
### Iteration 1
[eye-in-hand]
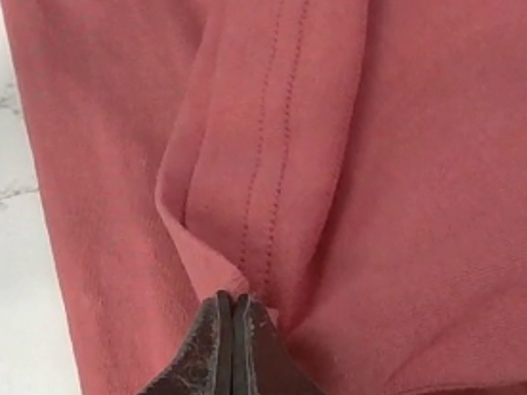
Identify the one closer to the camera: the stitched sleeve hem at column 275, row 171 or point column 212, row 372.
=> point column 212, row 372

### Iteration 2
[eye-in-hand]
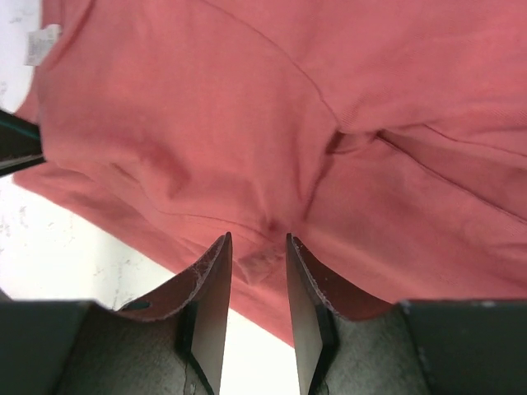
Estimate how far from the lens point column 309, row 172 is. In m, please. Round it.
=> 0.16
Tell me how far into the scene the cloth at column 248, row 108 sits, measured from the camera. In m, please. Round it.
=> 0.18
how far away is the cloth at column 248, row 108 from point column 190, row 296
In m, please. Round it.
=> 0.12
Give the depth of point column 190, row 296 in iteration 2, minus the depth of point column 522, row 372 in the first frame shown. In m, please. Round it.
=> -0.07
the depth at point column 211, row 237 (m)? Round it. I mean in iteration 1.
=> 0.17
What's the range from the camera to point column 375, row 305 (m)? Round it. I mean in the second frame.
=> 0.07
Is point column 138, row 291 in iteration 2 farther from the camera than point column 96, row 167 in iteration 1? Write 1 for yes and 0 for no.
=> 1
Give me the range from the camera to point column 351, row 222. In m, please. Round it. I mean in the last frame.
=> 0.16
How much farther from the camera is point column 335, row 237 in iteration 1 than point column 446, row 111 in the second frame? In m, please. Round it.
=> 0.04
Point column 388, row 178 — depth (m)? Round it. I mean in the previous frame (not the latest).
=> 0.18
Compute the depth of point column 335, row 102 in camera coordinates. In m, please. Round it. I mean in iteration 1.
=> 0.18
